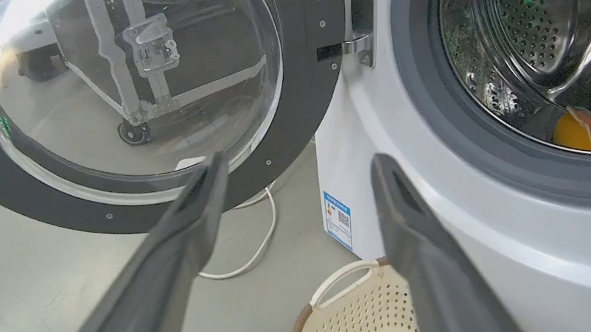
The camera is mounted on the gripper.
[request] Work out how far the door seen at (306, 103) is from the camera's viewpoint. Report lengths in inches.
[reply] 18.2 in or so.
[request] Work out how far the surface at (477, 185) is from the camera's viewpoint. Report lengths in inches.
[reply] 17.0 in or so.
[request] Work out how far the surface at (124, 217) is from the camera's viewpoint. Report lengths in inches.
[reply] 17.9 in or so.
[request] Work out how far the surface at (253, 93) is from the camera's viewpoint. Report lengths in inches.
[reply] 13.9 in or so.
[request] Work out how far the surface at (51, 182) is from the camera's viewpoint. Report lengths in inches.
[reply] 13.2 in or so.
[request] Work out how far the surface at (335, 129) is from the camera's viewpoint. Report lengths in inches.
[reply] 22.5 in or so.
